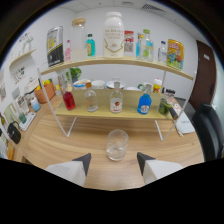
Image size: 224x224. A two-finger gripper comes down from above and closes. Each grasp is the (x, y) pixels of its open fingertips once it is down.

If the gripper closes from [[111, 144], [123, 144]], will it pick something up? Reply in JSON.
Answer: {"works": false, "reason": "too_narrow"}

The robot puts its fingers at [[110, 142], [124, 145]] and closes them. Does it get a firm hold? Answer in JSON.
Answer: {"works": false, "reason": "too_narrow"}

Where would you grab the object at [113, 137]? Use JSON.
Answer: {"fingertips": [[104, 141], [130, 143]]}

